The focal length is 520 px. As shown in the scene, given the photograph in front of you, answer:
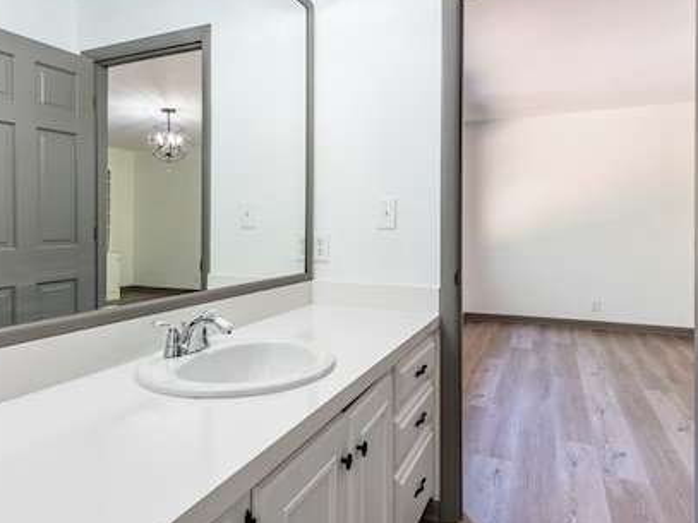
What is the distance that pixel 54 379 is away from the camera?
0.97 metres

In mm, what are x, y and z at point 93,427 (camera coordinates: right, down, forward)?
(-396, 258, 762)

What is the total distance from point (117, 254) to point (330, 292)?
3.37ft

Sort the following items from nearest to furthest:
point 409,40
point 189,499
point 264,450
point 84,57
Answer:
point 189,499, point 264,450, point 84,57, point 409,40

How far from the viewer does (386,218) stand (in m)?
2.02

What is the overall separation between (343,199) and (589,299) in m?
4.58

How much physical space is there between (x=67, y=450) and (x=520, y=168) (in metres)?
5.96

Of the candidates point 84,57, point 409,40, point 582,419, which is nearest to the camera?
point 84,57

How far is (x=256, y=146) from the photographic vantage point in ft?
6.11

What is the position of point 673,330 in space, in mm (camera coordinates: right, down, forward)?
(3112, 671, 5599)

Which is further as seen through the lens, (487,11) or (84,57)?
(487,11)

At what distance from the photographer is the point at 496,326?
6.00m

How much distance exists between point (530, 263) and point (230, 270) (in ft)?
16.3

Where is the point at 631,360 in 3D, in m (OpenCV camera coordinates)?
(2.25, 0.81, 4.59)

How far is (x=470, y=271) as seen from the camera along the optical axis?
6.35m

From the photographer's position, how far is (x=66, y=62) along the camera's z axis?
1072 mm

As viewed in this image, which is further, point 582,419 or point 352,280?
point 582,419

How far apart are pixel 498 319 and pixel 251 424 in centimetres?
574

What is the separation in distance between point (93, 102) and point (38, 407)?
70cm

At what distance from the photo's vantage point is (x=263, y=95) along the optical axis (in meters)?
1.90

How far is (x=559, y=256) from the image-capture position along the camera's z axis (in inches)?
234

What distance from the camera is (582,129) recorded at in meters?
5.82

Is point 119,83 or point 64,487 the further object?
point 119,83
